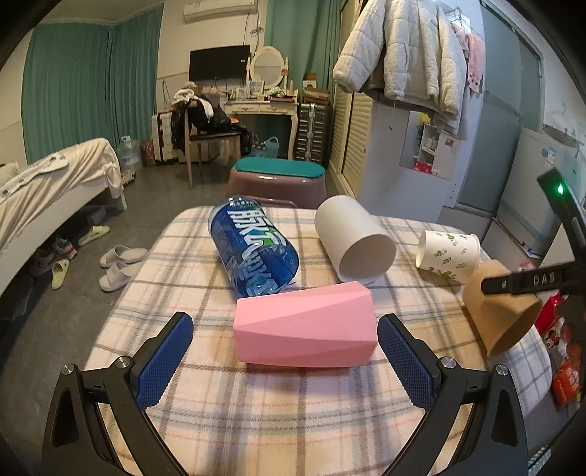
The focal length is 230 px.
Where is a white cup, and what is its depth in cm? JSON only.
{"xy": [353, 239], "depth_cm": 20.9}
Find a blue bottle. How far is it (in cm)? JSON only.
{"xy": [252, 253], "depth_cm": 18.1}
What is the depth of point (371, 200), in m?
1.200
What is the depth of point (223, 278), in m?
0.240
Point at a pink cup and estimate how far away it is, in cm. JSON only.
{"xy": [306, 326], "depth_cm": 13.8}
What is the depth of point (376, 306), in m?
0.221
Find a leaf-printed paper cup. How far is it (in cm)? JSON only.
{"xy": [448, 256], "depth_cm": 22.7}
